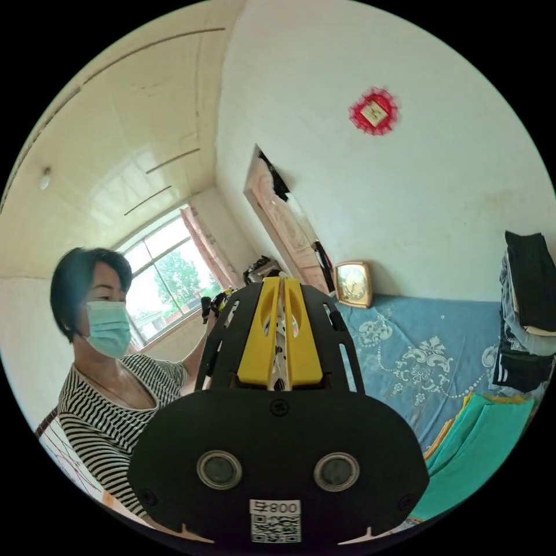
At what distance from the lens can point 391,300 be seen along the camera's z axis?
3.147 ft

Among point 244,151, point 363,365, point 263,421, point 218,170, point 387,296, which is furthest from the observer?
point 218,170

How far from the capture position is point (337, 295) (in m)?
1.372

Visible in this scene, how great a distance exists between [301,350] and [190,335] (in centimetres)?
352.2

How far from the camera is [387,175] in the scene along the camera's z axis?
0.621 meters

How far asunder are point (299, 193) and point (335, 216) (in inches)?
16.41

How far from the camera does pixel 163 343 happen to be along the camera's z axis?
272.5cm

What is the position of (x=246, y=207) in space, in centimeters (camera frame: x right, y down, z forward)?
(-54.4, -124.5, 247.4)

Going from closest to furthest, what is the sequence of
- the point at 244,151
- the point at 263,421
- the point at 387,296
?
the point at 263,421 < the point at 387,296 < the point at 244,151

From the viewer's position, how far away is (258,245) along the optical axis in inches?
119.44

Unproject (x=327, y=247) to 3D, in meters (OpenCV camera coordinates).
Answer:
(0.437, -0.316, 1.407)

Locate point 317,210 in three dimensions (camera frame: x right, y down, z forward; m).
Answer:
(0.319, -0.597, 1.244)

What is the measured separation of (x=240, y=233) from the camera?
10.771 feet

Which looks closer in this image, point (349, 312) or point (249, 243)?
point (349, 312)

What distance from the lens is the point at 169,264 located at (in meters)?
3.075

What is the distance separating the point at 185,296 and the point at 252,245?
184.0 cm

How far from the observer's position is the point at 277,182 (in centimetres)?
134.1

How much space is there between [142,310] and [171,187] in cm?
269.2

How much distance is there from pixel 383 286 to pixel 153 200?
3722mm

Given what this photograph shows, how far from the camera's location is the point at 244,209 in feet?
8.627

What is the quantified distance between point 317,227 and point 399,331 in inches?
41.34

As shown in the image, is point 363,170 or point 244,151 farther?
point 244,151

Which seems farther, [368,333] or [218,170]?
[218,170]
